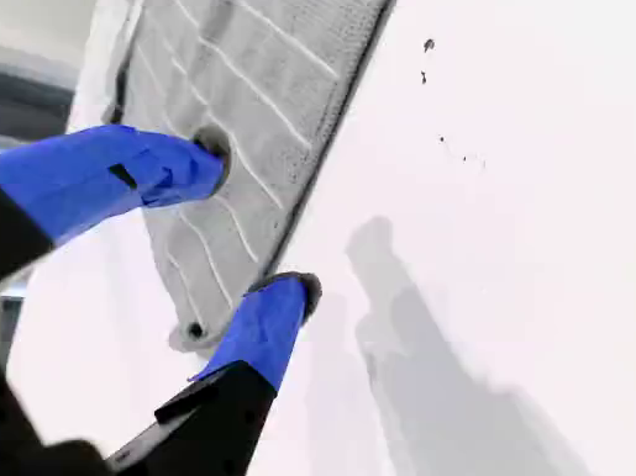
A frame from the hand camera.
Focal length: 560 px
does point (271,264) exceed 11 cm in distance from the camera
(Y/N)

Y

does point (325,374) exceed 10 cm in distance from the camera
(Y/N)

Y

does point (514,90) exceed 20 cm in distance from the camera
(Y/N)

N

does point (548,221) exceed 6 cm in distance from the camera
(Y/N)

Y

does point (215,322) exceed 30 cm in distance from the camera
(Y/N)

N

